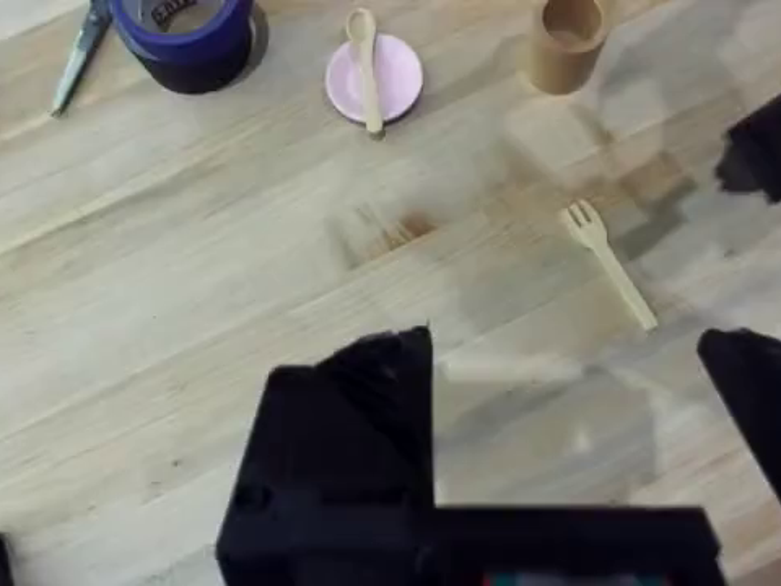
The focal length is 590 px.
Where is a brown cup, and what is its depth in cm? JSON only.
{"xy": [563, 41], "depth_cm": 47.1}
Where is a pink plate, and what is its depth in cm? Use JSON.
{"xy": [392, 82], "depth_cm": 48.6}
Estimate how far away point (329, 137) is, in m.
0.485
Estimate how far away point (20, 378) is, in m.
0.451
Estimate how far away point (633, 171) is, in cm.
47.4
